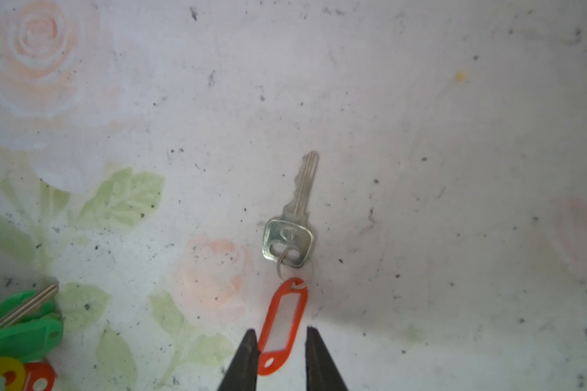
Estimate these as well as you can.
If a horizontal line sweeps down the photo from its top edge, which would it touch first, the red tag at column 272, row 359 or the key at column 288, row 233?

the key

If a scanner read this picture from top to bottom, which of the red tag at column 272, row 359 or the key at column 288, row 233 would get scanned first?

the key

